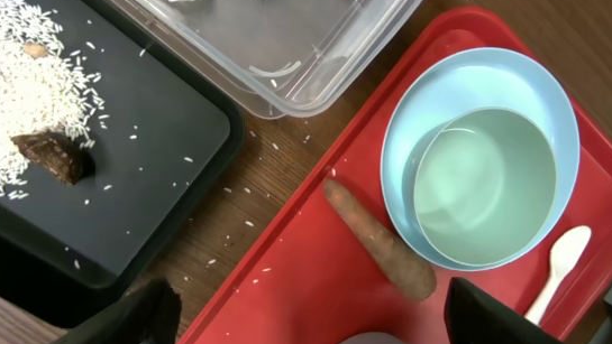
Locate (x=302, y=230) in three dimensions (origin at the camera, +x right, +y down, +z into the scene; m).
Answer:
(-0.003, 0.047, 0.297)

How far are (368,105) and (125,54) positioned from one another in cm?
18.1

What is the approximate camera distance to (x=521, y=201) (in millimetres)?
310

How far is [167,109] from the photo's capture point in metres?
0.267

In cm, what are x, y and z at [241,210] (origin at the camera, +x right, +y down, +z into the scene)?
(-5.0, 3.0, 29.0)

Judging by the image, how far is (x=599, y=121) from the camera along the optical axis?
0.339m

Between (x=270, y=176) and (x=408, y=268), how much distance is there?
0.131m

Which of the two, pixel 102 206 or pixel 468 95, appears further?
pixel 468 95

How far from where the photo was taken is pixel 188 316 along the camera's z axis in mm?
293

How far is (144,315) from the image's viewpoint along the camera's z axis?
7.9cm

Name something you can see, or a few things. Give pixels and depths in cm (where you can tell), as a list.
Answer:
- pale blue plate [403, 149]: 30.1 cm
- clear bin [289, 72]
- black bin [166, 157]: 27.2 cm
- mint bowl [482, 184]: 31.8 cm
- white spoon [560, 268]: 33.7 cm

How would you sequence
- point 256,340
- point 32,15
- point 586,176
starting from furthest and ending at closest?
point 586,176 → point 256,340 → point 32,15

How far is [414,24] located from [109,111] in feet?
0.802

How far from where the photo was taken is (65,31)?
0.249 meters

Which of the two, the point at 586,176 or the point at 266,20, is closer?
the point at 266,20

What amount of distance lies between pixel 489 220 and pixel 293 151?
186mm

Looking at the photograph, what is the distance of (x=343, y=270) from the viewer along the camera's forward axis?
1.010 ft

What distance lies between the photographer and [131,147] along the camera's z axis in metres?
0.266
